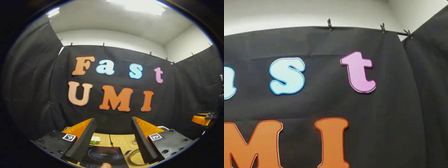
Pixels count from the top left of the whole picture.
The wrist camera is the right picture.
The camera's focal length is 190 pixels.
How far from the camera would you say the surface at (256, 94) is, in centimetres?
around 84.0 centimetres
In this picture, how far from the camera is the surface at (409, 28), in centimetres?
around 152.1 centimetres
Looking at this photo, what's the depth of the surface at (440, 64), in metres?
around 0.947 metres
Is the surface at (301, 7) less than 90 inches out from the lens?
yep
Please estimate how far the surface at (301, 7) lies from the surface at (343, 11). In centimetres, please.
around 33.6 centimetres
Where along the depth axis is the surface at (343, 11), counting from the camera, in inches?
around 57.2 inches
